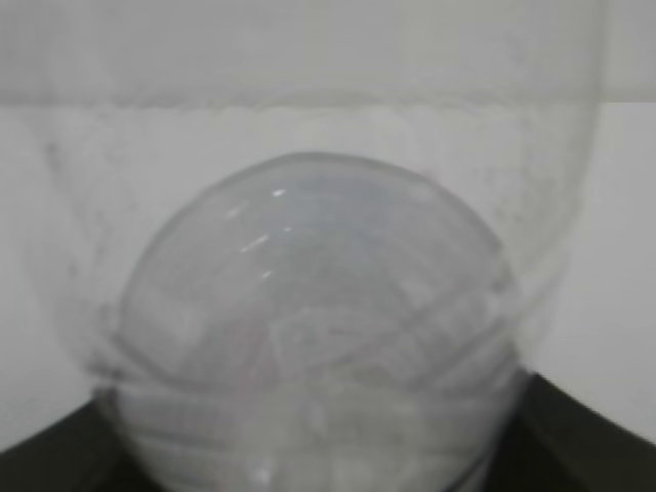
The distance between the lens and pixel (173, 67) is 16 in.
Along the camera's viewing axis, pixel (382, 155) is 13 in out.
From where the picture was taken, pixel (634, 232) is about 11 in away.
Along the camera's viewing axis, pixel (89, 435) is 3 in out.
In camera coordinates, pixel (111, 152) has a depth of 14 in.
